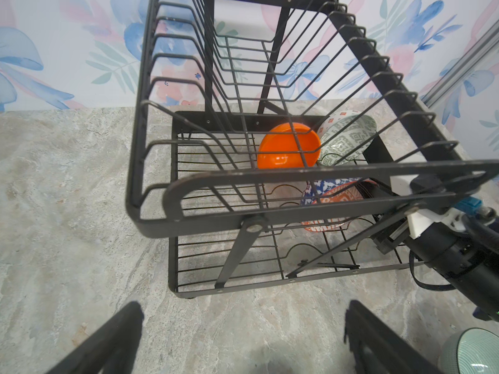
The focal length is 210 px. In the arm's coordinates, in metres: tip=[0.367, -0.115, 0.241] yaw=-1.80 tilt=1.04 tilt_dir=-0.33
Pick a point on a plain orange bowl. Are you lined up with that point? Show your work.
Plain orange bowl: at (277, 142)
Spot straight below the gripper: (215, 326)
Error right in the image: about 0.083 m
Error up in the image: about 0.242 m
Image right, in the arm's axes = (cos(yaw), sin(yaw)) = (cos(-1.80), sin(-1.80)) = (-0.227, -0.974)
Image up, in the arm's axes = (-sin(yaw), cos(yaw)) = (0.974, -0.227)
Move = error right * image right + error up * image up = 0.083 * (-0.227, -0.974) + 0.242 * (0.974, -0.227) = (0.217, -0.136) m
New position = tip + move = (0.367, -0.115) + (0.217, -0.136) = (0.584, -0.251) m
Length of the move = sqrt(0.217^2 + (-0.136)^2) = 0.256 m
Lined up (within 0.02 m)? 0.256 >= 0.02, so no
